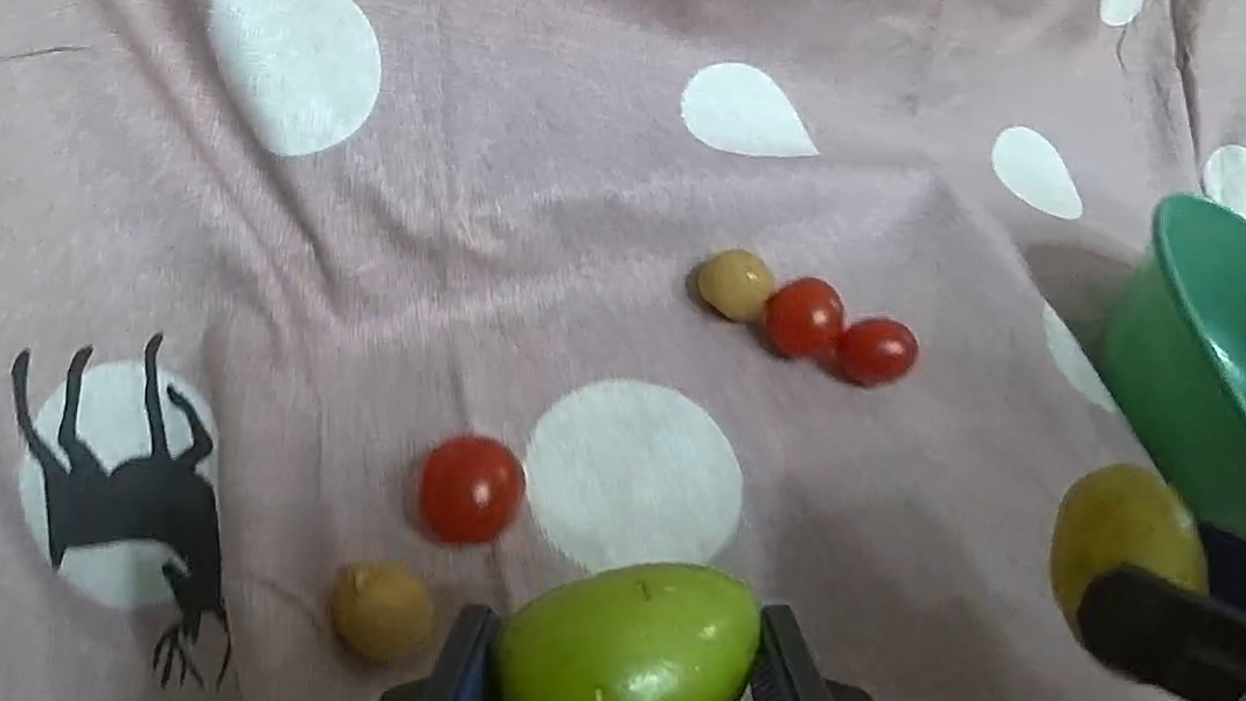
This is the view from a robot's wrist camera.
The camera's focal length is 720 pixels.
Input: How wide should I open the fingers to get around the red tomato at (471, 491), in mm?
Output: 30 mm
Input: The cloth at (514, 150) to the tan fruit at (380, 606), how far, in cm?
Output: 16.6 cm
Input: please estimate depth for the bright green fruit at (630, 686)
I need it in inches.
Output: 3.7 in
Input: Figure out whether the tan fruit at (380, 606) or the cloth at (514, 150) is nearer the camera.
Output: The tan fruit
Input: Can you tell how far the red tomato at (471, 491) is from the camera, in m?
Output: 0.190 m
